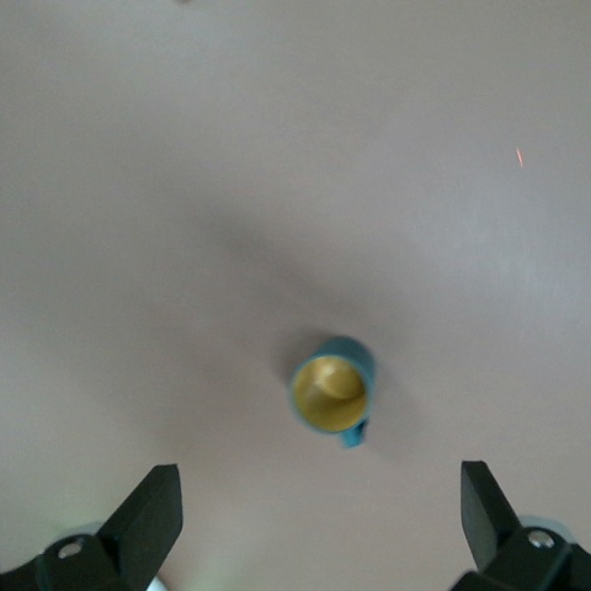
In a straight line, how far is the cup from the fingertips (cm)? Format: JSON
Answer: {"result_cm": 38.9}
